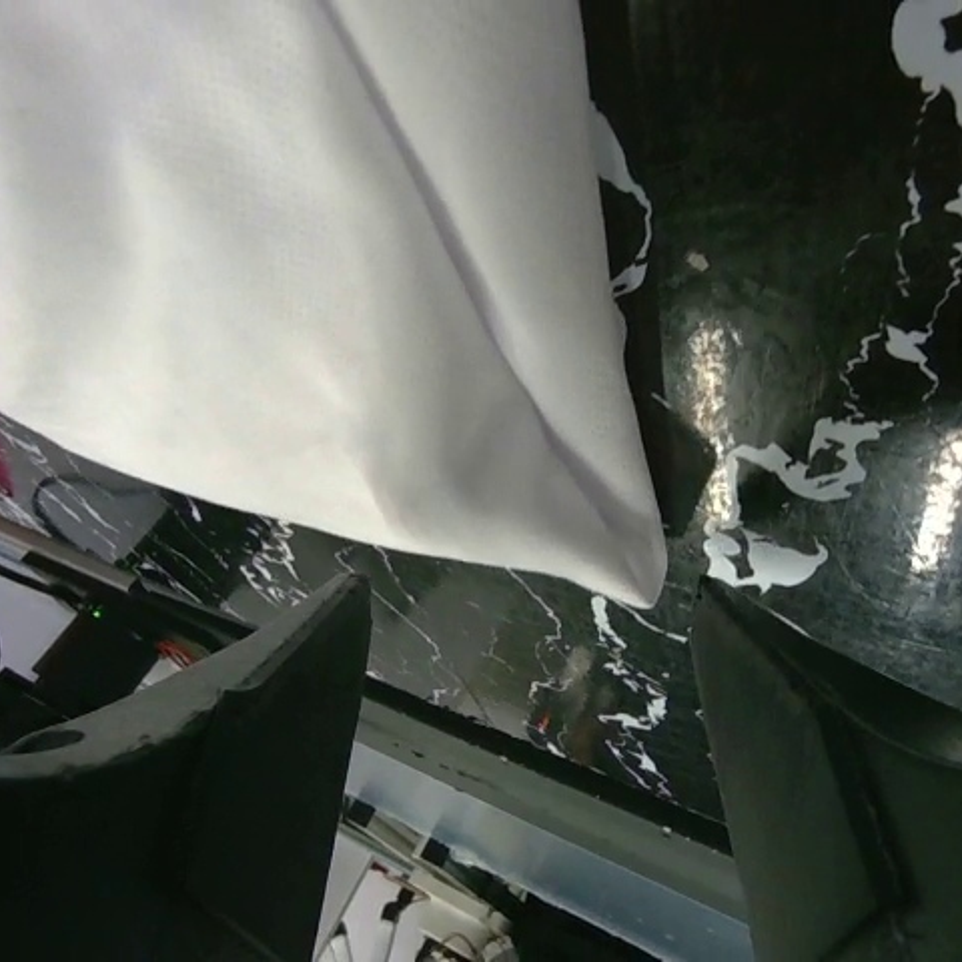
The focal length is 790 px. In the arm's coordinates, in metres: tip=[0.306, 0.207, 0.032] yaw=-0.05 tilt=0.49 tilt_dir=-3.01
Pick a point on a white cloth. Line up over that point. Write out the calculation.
White cloth: pixel (267, 251)
Where the gripper would land: (535, 575)
Offset right in the image ≈ -0.047 m
Offset up in the image ≈ 0.058 m
Image right, in the arm's axes = (cos(yaw), sin(yaw)) = (cos(-0.05), sin(-0.05)) = (0.999, -0.050)
Image up, in the arm's axes = (-sin(yaw), cos(yaw)) = (0.050, 0.999)
Move = offset right × image right + offset up × image up = -0.047 × (0.999, -0.050) + 0.058 × (0.050, 0.999) = (-0.044, 0.060) m
Goal = tip + move = (0.306, 0.207) + (-0.044, 0.060) = (0.262, 0.267) m
Distance to move = √((-0.044)² + 0.060²) = 0.074 m
Lined up before moving (within 0.02 m)? 0.074 ≥ 0.02, so no
